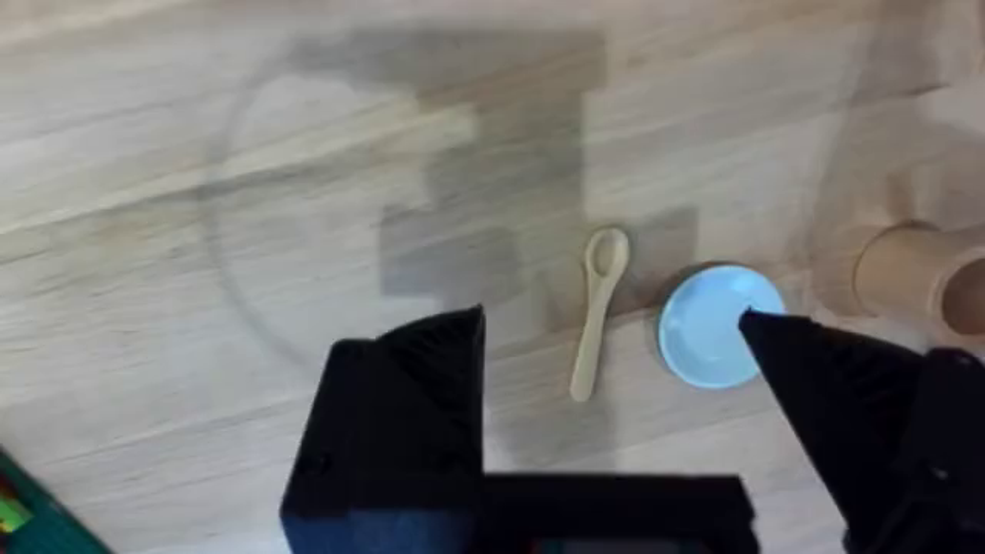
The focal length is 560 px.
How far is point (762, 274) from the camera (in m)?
0.347
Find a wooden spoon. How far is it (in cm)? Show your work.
Pixel: (596, 313)
Edges: (592, 395), (610, 225)
Span in pixels = sqrt((610 - 592)**2 + (395 - 225)**2) = 171 px
Real span ~ 10.7 cm
Distance from the camera = focal length * real span / span in pixels = 560 * 10.7 / 171 = 35.0 cm
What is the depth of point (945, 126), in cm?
33.5
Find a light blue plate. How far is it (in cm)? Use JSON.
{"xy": [716, 327], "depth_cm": 35.0}
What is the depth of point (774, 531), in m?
0.392
